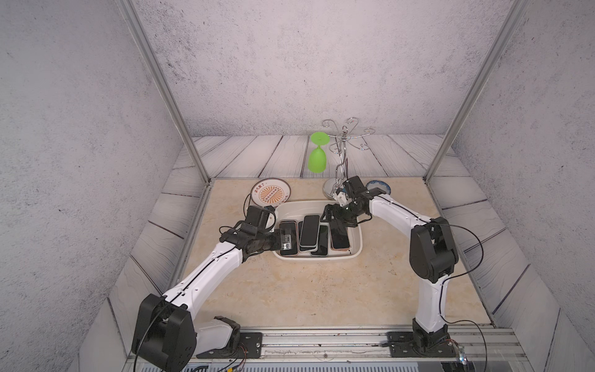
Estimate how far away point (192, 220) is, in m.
1.13
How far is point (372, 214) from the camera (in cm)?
69.8
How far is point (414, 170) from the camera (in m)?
1.24
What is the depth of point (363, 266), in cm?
92.1
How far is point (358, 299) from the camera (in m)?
0.84
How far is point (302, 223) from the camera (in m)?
1.01
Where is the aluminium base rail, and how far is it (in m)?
(344, 345), 0.761 m
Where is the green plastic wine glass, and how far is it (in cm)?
(317, 163), 99.7 cm
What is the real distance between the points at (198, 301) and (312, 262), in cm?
54.2
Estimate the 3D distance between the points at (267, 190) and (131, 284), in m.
0.65
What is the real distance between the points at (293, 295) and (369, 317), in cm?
27.6
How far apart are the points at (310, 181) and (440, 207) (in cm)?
66.4
